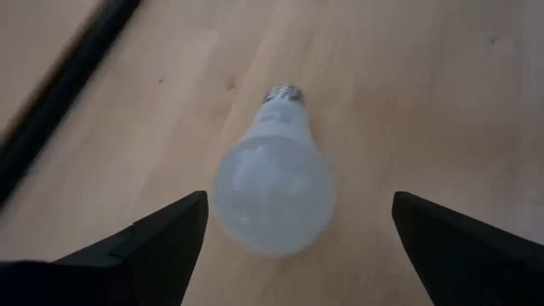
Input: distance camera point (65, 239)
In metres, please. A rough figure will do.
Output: Approximately 0.20 m
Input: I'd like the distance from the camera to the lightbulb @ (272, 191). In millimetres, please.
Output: Approximately 117 mm
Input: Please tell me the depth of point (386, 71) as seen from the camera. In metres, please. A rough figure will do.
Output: Approximately 0.18 m
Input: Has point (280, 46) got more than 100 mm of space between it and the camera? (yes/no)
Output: Yes
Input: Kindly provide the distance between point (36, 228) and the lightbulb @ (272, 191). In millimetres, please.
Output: Approximately 209 mm
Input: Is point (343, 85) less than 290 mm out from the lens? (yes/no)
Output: Yes
